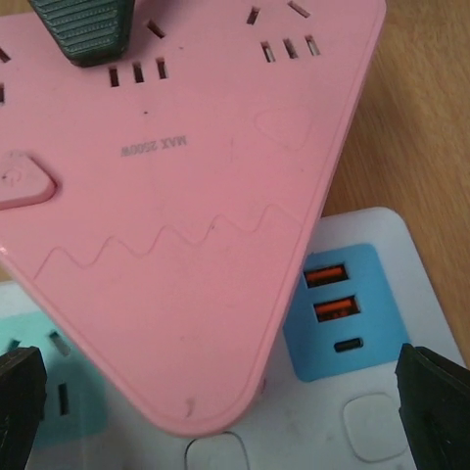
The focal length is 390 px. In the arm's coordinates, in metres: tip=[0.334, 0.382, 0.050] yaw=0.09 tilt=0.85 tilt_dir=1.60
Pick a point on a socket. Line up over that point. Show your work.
Socket: pixel (183, 159)
Going straight down, the gripper lands at: (219, 368)
Error right in the image ≈ -0.010 m
Error up in the image ≈ 0.045 m
Image right, in the arm's axes = (cos(yaw), sin(yaw)) = (cos(0.09), sin(0.09)) = (0.996, 0.090)
Image up, in the arm's axes = (-sin(yaw), cos(yaw)) = (-0.090, 0.996)
Move = error right × image right + error up × image up = -0.010 × (0.996, 0.090) + 0.045 × (-0.090, 0.996) = (-0.014, 0.044) m
Goal = tip + move = (0.334, 0.382) + (-0.014, 0.044) = (0.320, 0.426) m
Distance to move = √((-0.014)² + 0.044²) = 0.046 m
Lined up before the move (within 0.02 m)? 0.046 ≥ 0.02, so no
